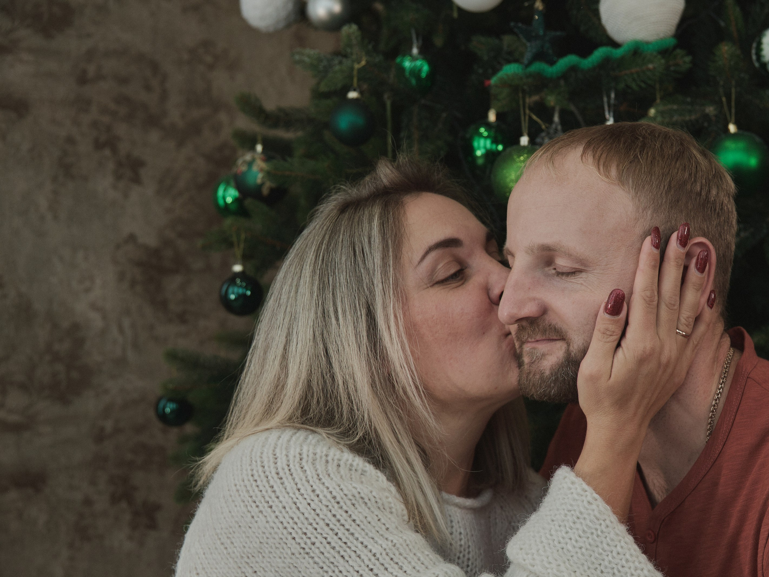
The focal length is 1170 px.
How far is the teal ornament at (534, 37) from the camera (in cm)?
150.0
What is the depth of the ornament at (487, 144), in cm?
150.0
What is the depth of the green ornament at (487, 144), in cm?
150.0
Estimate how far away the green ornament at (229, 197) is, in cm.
170.0
